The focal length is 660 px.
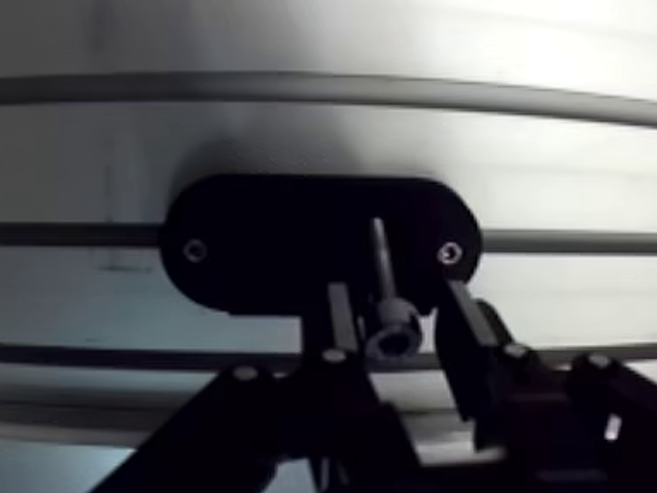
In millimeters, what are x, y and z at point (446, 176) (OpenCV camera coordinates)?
(39, -23, 213)

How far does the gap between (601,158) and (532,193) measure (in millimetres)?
29

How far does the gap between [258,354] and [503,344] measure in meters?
0.113

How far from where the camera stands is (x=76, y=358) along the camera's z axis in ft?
0.765

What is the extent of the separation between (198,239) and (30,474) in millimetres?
129

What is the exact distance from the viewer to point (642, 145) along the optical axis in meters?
0.214

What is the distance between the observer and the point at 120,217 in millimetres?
207

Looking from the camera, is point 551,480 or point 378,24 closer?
point 551,480

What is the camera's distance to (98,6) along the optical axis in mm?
178

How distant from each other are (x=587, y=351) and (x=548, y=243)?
57 mm

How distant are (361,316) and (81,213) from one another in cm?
9.7

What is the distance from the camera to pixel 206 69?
0.622 feet

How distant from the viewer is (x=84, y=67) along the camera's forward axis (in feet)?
0.608

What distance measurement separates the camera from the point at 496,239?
230 mm

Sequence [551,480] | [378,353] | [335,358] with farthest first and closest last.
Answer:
1. [378,353]
2. [335,358]
3. [551,480]

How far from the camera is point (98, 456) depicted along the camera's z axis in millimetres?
234

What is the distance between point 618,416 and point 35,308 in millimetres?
191

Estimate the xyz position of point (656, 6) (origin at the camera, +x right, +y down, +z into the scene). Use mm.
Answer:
(112, -81, 193)

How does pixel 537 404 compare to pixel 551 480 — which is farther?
pixel 537 404

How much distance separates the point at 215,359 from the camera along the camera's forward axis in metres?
0.237

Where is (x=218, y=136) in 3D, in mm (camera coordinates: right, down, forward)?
(-34, -34, 200)

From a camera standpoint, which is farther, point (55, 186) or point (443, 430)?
point (443, 430)

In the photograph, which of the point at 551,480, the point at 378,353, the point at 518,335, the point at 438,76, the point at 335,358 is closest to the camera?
the point at 551,480
